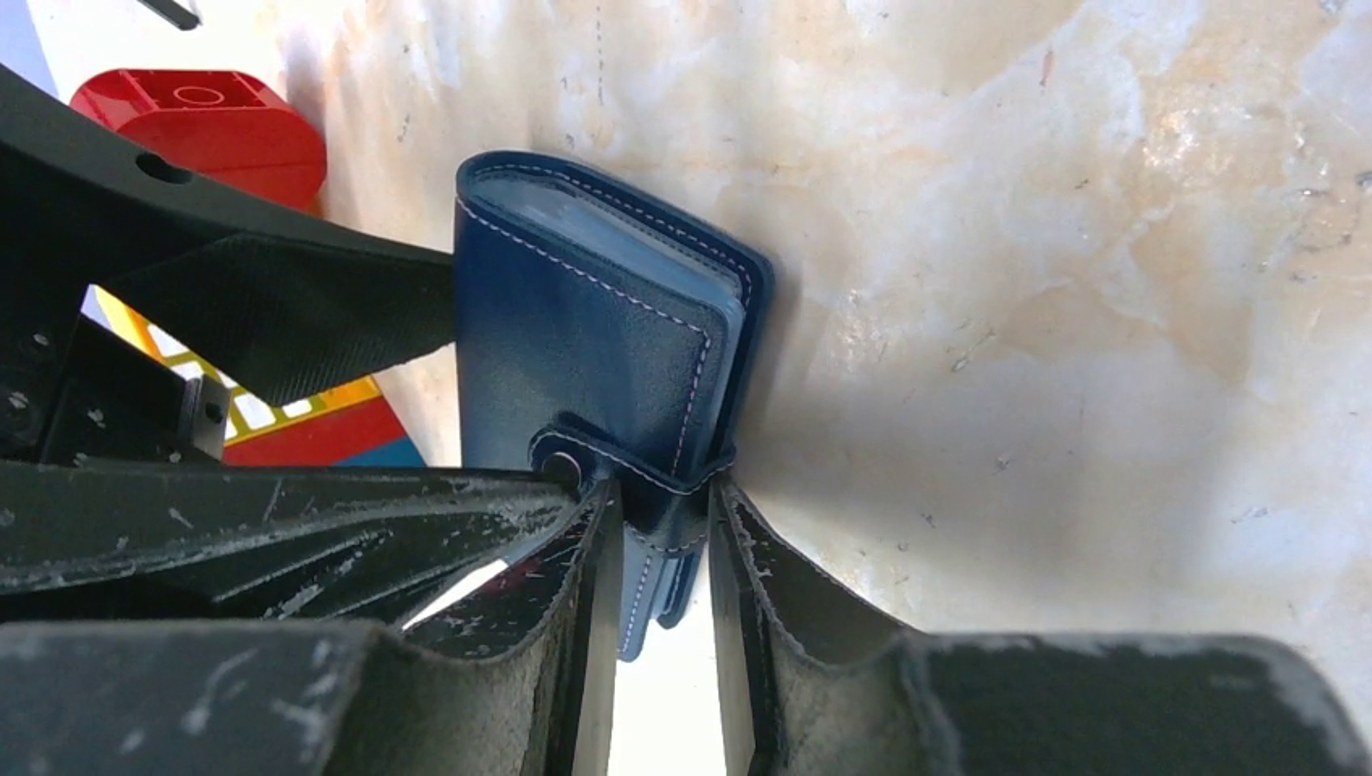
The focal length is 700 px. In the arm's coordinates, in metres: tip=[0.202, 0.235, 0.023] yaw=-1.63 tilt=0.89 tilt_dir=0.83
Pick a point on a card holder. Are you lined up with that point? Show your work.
Card holder: pixel (612, 295)
Going straight down, the gripper lands at: (668, 488)
Gap right in the image: about -0.004 m
Gap up in the image: about 0.043 m
Image right, in the arm's axes = (cos(yaw), sin(yaw)) = (cos(-1.63), sin(-1.63)) = (-0.059, -0.998)
Image up, in the arm's axes = (-sin(yaw), cos(yaw)) = (0.998, -0.059)
Move = gap right * image right + gap up * image up = -0.004 * (-0.059, -0.998) + 0.043 * (0.998, -0.059) = (0.043, 0.001) m
Target = tip + move = (0.202, 0.235) + (0.043, 0.001) = (0.245, 0.236) m
Distance to move = sqrt(0.043^2 + 0.001^2) = 0.043 m
Lined up (within 0.02 m)? 0.043 >= 0.02, so no
